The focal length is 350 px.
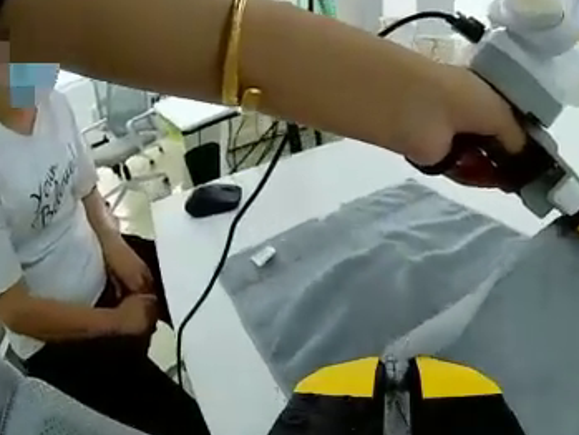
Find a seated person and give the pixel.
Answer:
(40, 215)

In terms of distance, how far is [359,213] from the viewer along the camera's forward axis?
0.492 metres

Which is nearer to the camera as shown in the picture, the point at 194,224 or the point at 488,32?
the point at 488,32

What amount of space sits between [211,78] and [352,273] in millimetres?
284

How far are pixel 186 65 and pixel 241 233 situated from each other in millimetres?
358

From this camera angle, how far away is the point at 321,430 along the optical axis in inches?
2.88

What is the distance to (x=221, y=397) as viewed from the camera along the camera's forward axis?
11.19 inches

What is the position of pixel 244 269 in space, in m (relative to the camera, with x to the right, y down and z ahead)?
(-0.057, 0.064, 0.432)

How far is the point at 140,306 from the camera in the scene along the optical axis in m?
0.718

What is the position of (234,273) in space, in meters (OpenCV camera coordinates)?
(-0.070, 0.068, 0.430)

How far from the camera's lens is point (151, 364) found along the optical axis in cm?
67.2

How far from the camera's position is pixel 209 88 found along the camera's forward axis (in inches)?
6.61

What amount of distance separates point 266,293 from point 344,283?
0.088 m

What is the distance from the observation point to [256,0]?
148 mm

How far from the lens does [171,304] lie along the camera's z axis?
399mm

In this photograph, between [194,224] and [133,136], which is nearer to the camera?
[194,224]

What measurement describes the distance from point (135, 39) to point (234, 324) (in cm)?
28.9

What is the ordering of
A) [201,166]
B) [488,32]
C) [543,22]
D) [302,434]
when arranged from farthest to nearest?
1. [201,166]
2. [488,32]
3. [543,22]
4. [302,434]
